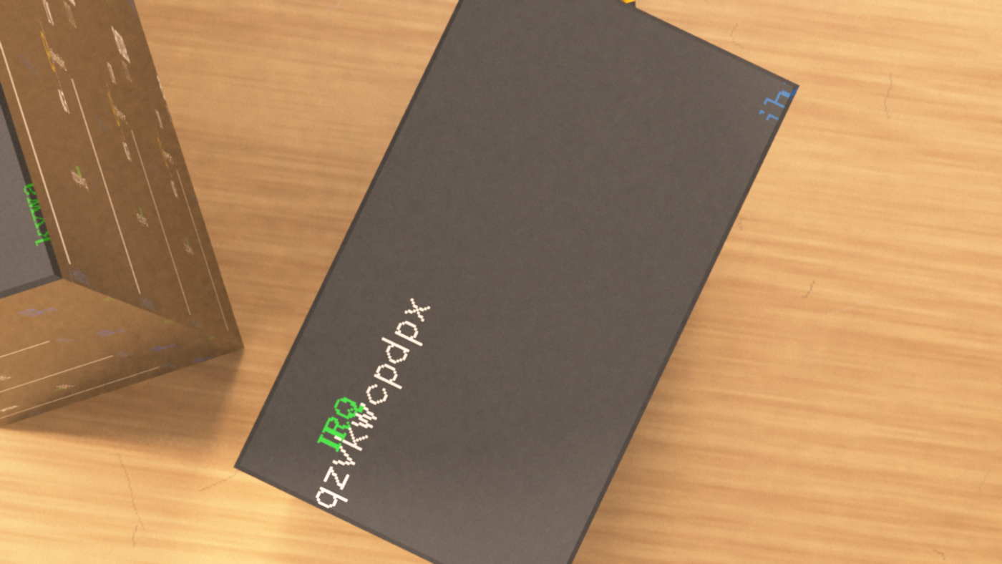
Between the spot at (484, 245) and the spot at (189, 176), the one more in the foreground is the spot at (484, 245).
The distance from the camera to the spot at (359, 185) is 696 mm.
From the spot at (189, 176) to the spot at (419, 150) it is 188 mm.
For the spot at (232, 299) versus the spot at (419, 150), closer to the camera is the spot at (419, 150).
Seen from the camera, the spot at (595, 401) lies at a depth of 511 mm.
The camera depth at the spot at (310, 407) is 511 mm.
